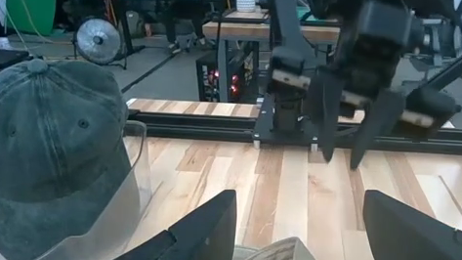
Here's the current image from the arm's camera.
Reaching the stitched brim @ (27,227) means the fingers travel 276 mm to the left, 138 mm down and 192 mm forward.
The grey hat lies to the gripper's left.
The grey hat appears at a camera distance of 328 mm.
